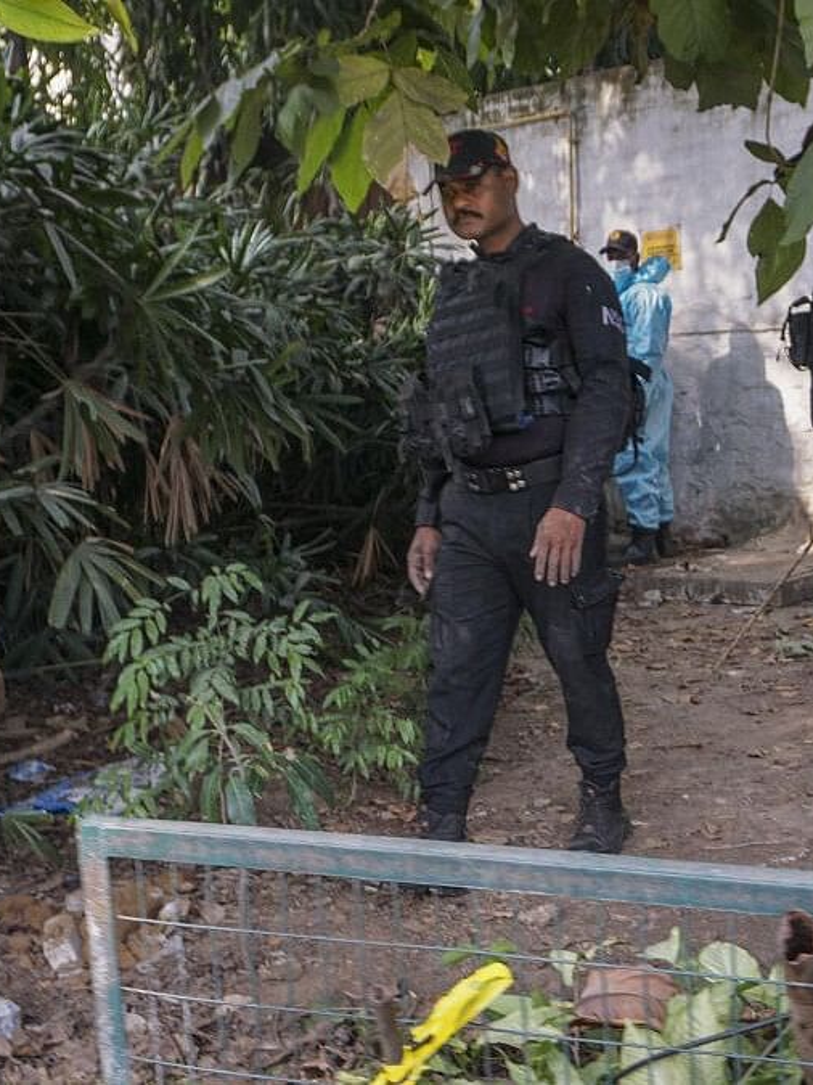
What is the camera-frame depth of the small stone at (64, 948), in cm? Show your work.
Opposite edges: (62, 913), (62, 976)
Physical size across the view ≈ 13.8 cm
Apparent size = 976 − 913 = 63 px
Focal length ≈ 1400 px
Depth = focal length × physical size ÷ apparent size = 1400 × 13.8 ÷ 63 = 306.7 cm
